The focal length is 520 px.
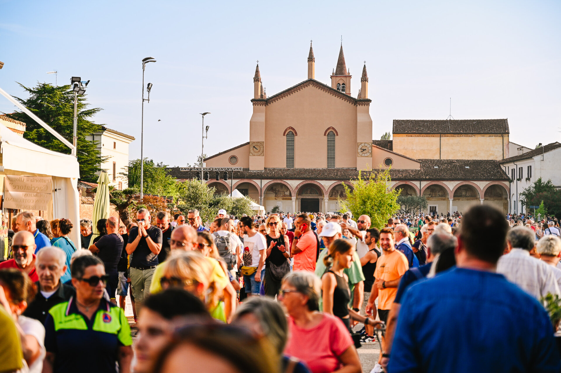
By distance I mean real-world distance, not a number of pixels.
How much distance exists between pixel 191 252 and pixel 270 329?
1.65m

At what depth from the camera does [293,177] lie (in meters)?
50.8

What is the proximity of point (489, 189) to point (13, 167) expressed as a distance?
5198 cm

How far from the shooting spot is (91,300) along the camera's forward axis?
10.9ft

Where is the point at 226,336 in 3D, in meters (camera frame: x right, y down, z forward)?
(-0.09, 0.26, 0.89)

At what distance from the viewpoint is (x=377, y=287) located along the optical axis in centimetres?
562

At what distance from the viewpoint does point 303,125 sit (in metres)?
52.4

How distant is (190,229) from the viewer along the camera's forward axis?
4.95m

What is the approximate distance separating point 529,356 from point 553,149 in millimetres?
52548

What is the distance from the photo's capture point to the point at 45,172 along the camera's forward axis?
26.3 ft

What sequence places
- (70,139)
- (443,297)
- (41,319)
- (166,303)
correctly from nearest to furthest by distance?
(166,303) → (443,297) → (41,319) → (70,139)

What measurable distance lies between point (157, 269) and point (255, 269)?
15.1 feet

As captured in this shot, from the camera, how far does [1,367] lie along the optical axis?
2.31 metres

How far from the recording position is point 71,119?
120 feet

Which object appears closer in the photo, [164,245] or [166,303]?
[166,303]

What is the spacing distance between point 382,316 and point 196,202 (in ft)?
72.8

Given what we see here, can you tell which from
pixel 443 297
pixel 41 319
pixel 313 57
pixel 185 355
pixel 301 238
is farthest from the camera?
pixel 313 57

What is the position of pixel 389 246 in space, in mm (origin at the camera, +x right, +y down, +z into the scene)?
(1226, 678, 5863)

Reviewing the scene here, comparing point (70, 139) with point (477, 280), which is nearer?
point (477, 280)

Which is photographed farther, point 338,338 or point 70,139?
point 70,139

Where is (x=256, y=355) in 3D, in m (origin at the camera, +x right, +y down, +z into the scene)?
(-0.04, 0.29, 0.89)

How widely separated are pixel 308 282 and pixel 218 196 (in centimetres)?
3141

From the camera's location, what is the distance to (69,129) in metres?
36.0
